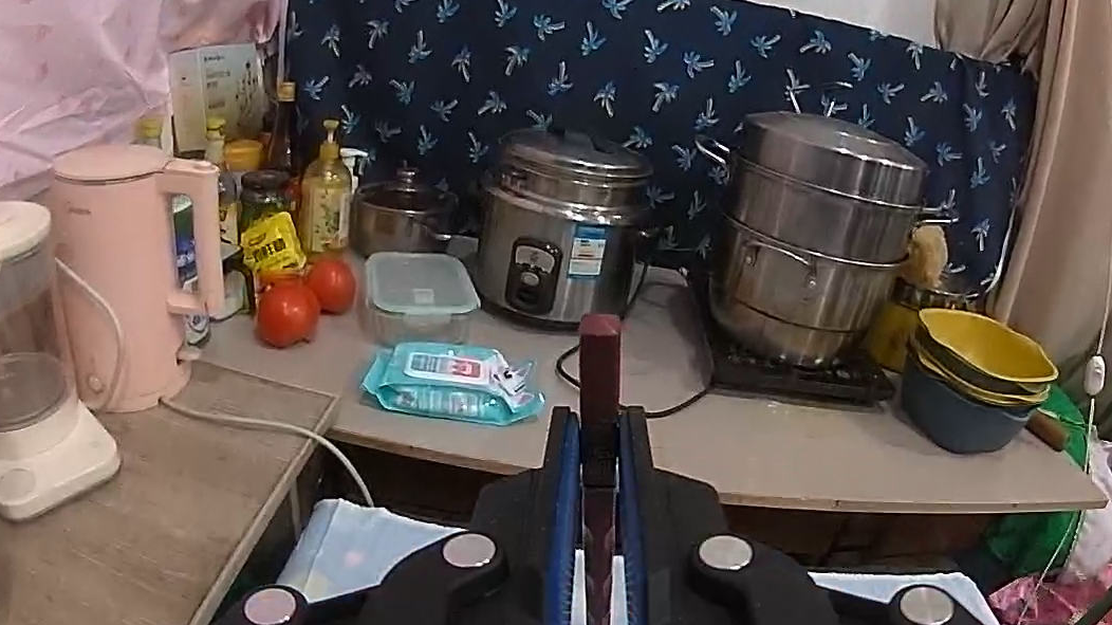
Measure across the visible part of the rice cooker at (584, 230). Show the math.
Real span ≈ 25.1 cm
Edge pixels: (483, 220), (652, 237)
Span in the image = √((652 − 483)² + (237 − 220)²) = 170 px
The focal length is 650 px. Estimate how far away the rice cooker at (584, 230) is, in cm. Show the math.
Distance from the camera = focal length × real span ÷ span in the image = 650 × 25.1 ÷ 170 = 96.0 cm
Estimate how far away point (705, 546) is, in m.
0.08
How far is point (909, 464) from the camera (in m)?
0.75
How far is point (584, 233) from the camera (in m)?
0.89
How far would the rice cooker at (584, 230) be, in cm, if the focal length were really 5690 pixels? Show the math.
Distance from the camera = focal length × real span ÷ span in the image = 5690 × 25.1 ÷ 170 = 840.1 cm
